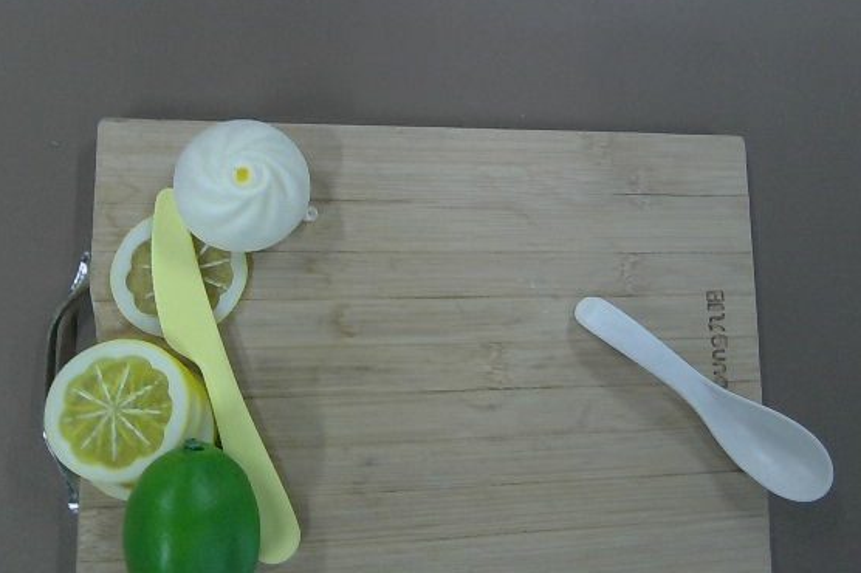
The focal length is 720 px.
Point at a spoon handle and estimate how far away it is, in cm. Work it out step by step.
Position in the image: (600, 316)
Endpoints: (580, 302), (703, 392)
Apparent span = √((703 − 580)² + (392 − 302)²) = 152 px
Physical span ≈ 7.5 cm
Distance from the camera = focal length × physical span ÷ apparent span = 720 × 7.5 ÷ 152 = 35.5 cm
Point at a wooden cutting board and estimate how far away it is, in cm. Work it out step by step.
Position in the image: (451, 429)
Endpoints: (228, 348), (756, 348)
Apparent span = 756 − 228 = 528 px
Physical span ≈ 27.1 cm
Distance from the camera = focal length × physical span ÷ apparent span = 720 × 27.1 ÷ 528 = 37.0 cm
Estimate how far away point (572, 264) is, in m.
0.37
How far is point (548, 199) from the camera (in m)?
0.38
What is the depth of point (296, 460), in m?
0.34
